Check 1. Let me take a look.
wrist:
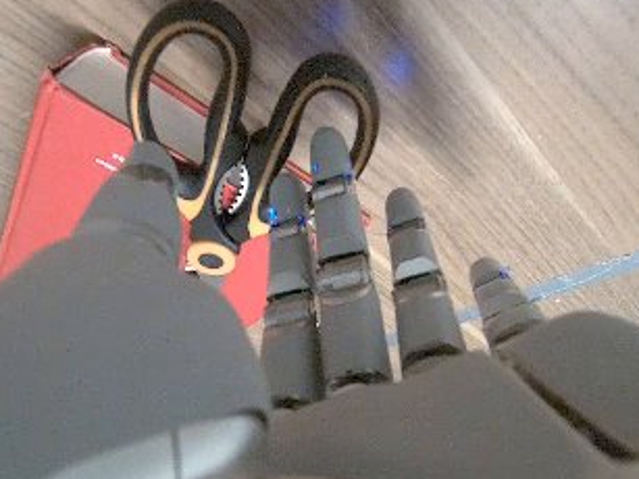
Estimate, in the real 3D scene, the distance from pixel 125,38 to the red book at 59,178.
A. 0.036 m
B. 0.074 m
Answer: B
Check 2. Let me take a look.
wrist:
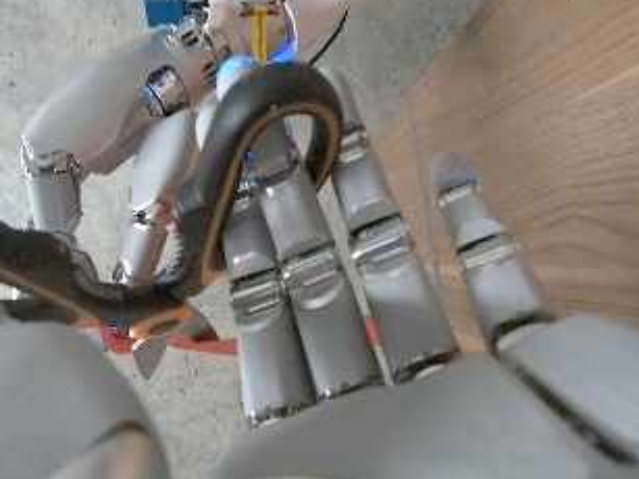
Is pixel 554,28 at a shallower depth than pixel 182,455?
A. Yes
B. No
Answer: A
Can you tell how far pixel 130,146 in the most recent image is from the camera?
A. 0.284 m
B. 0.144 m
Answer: A
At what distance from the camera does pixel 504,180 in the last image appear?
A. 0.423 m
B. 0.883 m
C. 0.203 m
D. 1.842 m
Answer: A
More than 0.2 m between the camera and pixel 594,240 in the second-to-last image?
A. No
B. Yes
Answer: B
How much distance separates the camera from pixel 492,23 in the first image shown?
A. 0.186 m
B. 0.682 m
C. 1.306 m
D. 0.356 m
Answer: A
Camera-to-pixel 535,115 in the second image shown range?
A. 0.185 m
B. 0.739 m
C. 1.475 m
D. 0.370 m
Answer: D
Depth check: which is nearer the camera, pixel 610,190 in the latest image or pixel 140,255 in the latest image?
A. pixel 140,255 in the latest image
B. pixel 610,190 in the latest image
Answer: A
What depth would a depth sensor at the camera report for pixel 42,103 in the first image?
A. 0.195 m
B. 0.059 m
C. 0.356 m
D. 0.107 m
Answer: A
